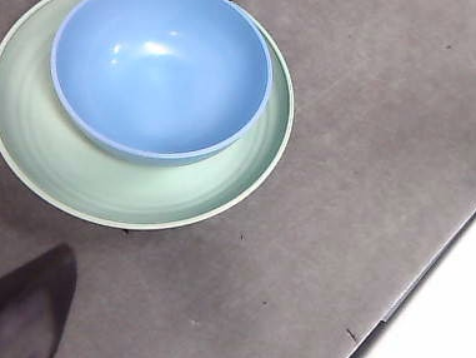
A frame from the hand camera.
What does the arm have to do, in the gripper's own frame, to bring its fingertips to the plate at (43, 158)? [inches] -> left 5.8, down 2.7 and forward 8.1
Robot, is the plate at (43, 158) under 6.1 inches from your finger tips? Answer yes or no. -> no
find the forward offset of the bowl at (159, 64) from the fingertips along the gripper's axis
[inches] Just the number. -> 11.1
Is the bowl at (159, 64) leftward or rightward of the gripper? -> left
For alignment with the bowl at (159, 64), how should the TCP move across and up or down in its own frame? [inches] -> left 3.6 and down 1.2
